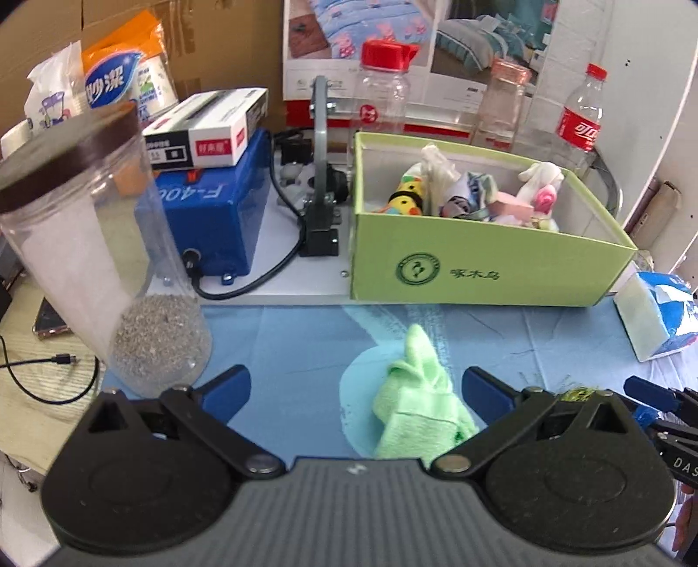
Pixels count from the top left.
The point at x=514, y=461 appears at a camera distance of 5.6 cm.
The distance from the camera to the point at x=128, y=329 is 15.5 cm.
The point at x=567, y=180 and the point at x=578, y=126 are 8.7 cm apart.
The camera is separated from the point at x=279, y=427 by 21.3 cm.
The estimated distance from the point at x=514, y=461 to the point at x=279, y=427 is 19.1 cm.
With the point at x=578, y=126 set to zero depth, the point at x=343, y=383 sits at -8.1 cm.
